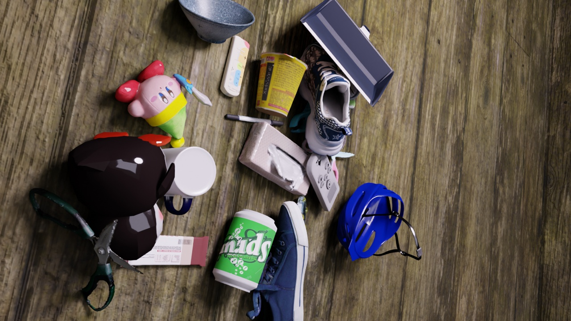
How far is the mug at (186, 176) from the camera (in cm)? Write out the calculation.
Opposite edges: (183, 146), (183, 214)
Actual size across the line of sight ~ 11.3 cm
Apparent size = 214 - 146 = 68 px
Focal length ~ 410 px
Depth = focal length * actual size / apparent size = 410 * 11.3 / 68 = 68.1 cm
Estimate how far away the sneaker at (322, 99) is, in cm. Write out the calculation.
Opposite edges: (318, 44), (323, 155)
Actual size across the line of sight ~ 23.8 cm
Apparent size = sqrt((323 - 318)**2 + (155 - 44)**2) = 111 px
Depth = focal length * actual size / apparent size = 410 * 23.8 / 111 = 87.9 cm
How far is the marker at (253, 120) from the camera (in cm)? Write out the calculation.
Opposite edges: (224, 116), (283, 124)
Actual size across the line of sight ~ 12.3 cm
Apparent size = sqrt((283 - 224)**2 + (124 - 116)**2) = 60 px
Depth = focal length * actual size / apparent size = 410 * 12.3 / 60 = 84.0 cm
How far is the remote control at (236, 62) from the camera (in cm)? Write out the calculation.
Opposite edges: (241, 37), (227, 96)
Actual size across the line of sight ~ 12.0 cm
Apparent size = sqrt((241 - 227)**2 + (96 - 37)**2) = 61 px
Depth = focal length * actual size / apparent size = 410 * 12.0 / 61 = 80.7 cm
